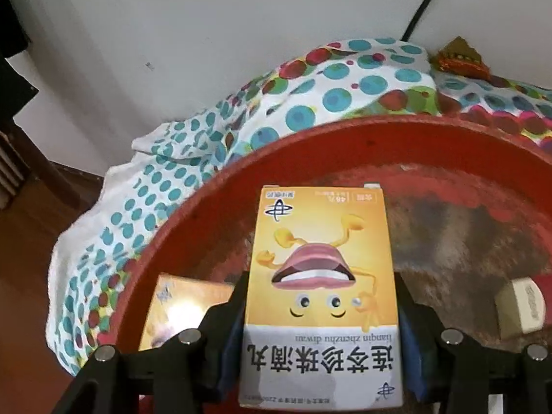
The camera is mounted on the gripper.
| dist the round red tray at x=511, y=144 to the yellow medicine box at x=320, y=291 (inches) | 6.4 |
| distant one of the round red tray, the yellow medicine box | round red tray |
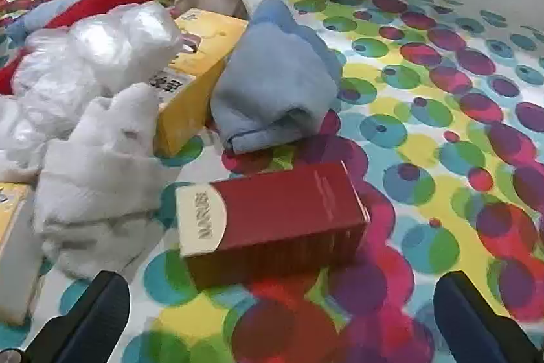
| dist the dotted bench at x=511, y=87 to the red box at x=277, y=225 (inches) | 7.5 |
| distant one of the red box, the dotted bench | dotted bench |
